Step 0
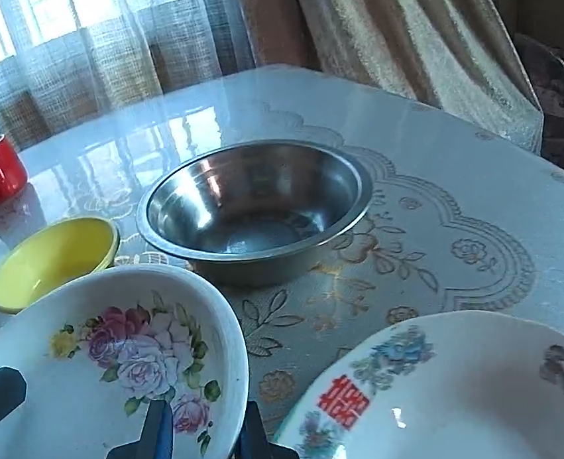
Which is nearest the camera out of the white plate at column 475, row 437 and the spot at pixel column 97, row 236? The white plate at column 475, row 437.
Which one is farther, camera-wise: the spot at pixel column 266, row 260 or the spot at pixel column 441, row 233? The spot at pixel column 441, row 233.
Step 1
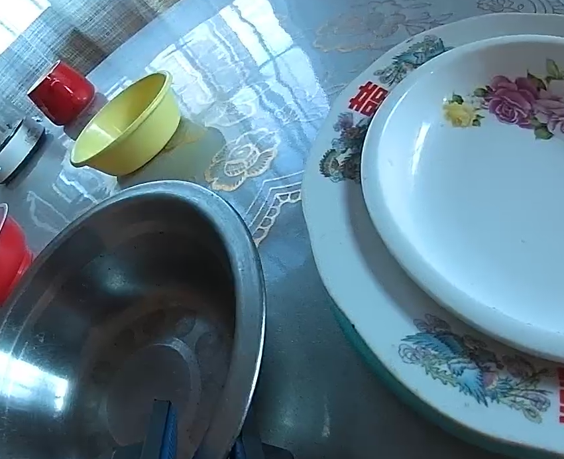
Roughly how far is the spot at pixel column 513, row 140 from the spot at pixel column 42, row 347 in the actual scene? 24.5 cm.
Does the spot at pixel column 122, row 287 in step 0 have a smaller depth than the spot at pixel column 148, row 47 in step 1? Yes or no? Yes.
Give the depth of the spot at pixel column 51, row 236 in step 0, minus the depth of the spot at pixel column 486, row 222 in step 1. 18.2 cm.
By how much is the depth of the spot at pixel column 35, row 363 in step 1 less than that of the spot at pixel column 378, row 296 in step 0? 10.2 cm.
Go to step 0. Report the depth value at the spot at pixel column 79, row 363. 15.9 cm.
